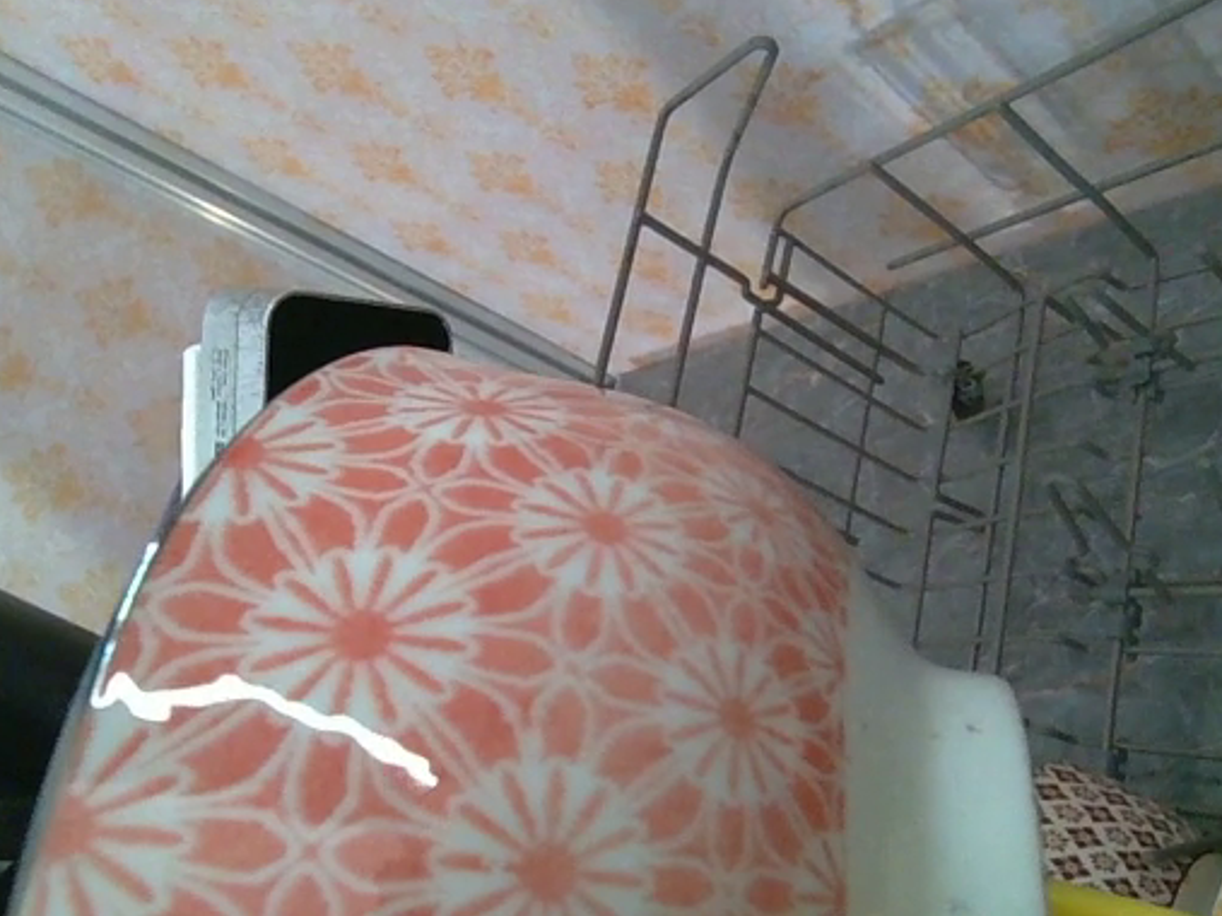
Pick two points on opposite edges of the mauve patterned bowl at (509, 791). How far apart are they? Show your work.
Real size ≈ 6.9 cm
Edge pixels: (64, 744), (1024, 746)
Size in the image = √((1024 - 64)² + (746 - 744)²) = 960 px
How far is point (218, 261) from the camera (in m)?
0.761
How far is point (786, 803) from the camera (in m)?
0.064
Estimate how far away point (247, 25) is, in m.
0.565
